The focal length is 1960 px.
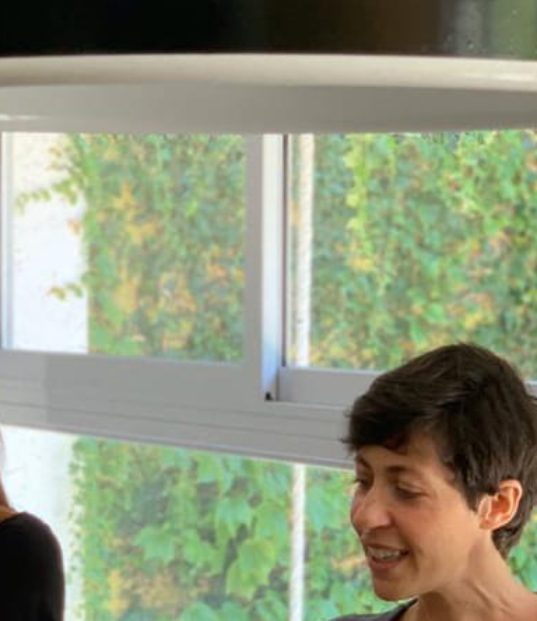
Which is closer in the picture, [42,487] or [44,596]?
[44,596]

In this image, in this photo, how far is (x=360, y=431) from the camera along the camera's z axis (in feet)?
6.99

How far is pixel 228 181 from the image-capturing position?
406 centimetres

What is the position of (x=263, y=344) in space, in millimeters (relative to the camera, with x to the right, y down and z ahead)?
(-10, 68, 3908)

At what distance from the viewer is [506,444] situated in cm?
209

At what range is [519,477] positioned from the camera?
2109 mm

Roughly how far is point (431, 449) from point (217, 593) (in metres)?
2.10

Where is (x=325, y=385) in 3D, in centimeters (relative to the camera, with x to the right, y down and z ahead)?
(11, 14, 377)

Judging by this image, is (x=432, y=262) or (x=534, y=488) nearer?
(x=534, y=488)

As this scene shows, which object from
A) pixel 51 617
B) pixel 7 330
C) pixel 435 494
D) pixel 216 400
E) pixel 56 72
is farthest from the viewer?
pixel 7 330

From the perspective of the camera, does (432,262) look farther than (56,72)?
Yes

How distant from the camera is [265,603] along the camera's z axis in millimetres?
3993

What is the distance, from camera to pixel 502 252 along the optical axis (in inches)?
132

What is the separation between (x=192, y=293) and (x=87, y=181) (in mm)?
524

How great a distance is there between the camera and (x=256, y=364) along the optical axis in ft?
12.9

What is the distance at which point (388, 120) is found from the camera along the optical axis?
1.01 meters

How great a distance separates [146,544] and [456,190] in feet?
4.33

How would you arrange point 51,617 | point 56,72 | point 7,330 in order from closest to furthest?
point 56,72 < point 51,617 < point 7,330

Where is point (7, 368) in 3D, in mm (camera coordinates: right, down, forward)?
(-629, 140, 4701)

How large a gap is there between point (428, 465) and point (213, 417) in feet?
6.48

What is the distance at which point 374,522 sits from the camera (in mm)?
2088

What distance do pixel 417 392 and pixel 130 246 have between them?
7.76ft

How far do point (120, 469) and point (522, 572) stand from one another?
4.43ft
